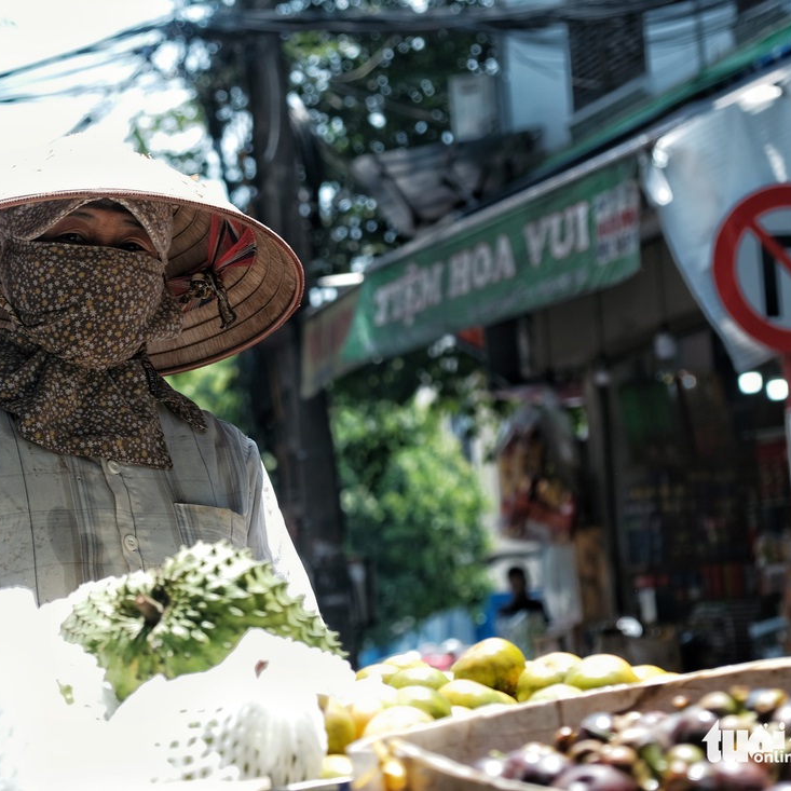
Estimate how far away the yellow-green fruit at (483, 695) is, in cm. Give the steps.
Edge pixels: (439, 688), (516, 703)
Real span ≈ 11.4 cm
Apparent span = √((516 − 439)² + (703 − 688)²) = 78 px
Focal length ≈ 1370 px
Distance = focal length × real span / apparent span = 1370 × 11.4 / 78 = 200.2 cm
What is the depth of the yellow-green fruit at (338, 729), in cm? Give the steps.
Edge pixels: (336, 698), (342, 754)
Real span ≈ 7.5 cm
Apparent span = √((342 − 336)² + (754 − 698)²) = 56 px
Distance = focal length × real span / apparent span = 1370 × 7.5 / 56 = 183.5 cm
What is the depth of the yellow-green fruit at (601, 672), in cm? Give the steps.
Edge pixels: (565, 677), (632, 666)
Real span ≈ 10.1 cm
Apparent span = √((632 − 565)² + (677 − 666)²) = 68 px
Distance = focal length × real span / apparent span = 1370 × 10.1 / 68 = 203.5 cm
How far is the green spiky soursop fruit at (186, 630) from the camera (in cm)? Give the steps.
Edge pixels: (65, 641), (300, 596)
Real span ≈ 32.4 cm
Apparent span = √((300 − 65)² + (641 − 596)²) = 239 px
Distance = focal length × real span / apparent span = 1370 × 32.4 / 239 = 185.7 cm
